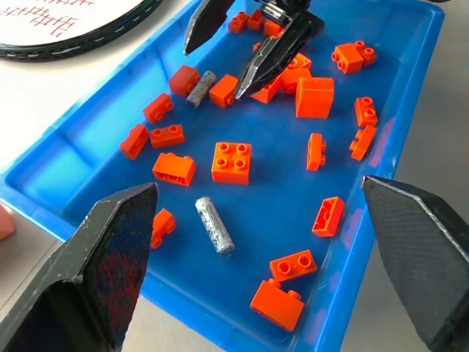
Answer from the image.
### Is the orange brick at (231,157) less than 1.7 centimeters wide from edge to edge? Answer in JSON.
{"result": false}

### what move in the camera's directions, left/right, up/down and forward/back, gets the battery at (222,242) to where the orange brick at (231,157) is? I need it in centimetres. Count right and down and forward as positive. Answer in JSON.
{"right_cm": 0.6, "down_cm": -6.2, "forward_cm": 3.2}

